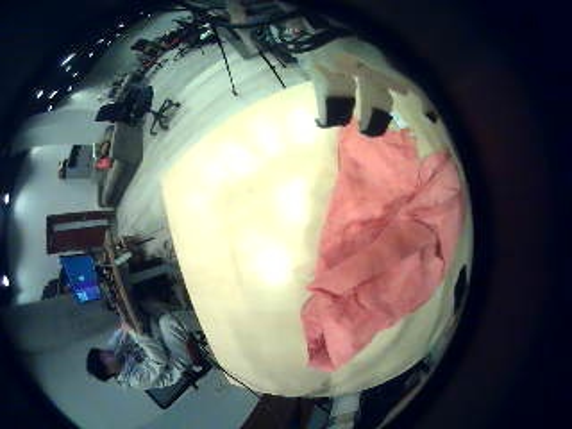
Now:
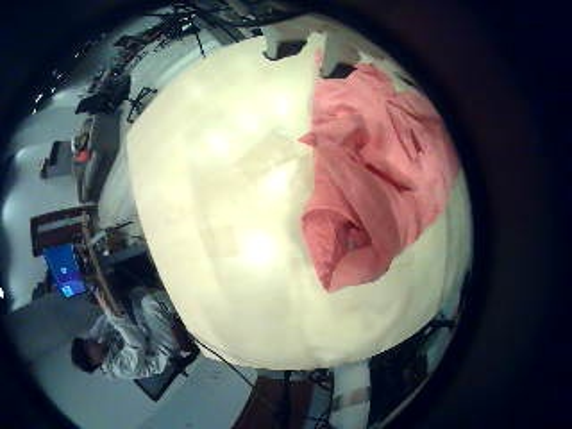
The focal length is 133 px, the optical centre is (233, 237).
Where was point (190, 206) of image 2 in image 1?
[242, 289]
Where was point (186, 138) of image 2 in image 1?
[240, 224]
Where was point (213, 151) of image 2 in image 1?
[271, 250]
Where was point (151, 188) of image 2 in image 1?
[197, 255]
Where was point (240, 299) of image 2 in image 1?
[275, 356]
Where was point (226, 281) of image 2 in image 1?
[266, 344]
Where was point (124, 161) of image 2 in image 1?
[146, 175]
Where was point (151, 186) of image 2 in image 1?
[197, 254]
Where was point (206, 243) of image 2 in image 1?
[254, 319]
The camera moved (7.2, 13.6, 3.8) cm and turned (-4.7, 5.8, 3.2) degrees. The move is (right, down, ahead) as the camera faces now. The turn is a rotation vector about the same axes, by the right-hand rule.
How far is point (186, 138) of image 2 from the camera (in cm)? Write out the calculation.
In image 1: (240, 224)
Lens distortion: too large to triangulate
Depth by eye ≈ 19.8 cm
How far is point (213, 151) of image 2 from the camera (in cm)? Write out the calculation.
In image 1: (271, 250)
Lens distortion: too large to triangulate
Depth by eye ≈ 18.4 cm
